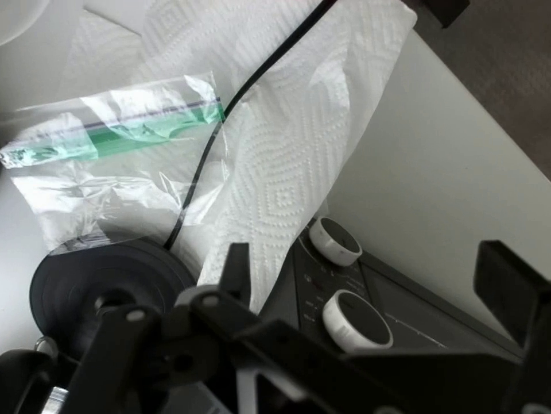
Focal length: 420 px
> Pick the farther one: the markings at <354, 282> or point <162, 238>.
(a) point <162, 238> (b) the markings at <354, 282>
(a) point <162, 238>
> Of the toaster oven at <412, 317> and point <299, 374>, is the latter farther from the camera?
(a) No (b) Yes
(a) No
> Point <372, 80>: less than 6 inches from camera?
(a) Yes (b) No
(b) No
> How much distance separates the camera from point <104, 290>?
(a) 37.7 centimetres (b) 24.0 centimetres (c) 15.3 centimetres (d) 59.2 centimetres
(a) 37.7 centimetres
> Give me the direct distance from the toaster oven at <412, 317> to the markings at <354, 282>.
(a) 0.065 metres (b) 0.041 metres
(a) 0.065 metres
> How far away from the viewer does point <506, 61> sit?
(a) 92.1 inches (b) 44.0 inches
(b) 44.0 inches
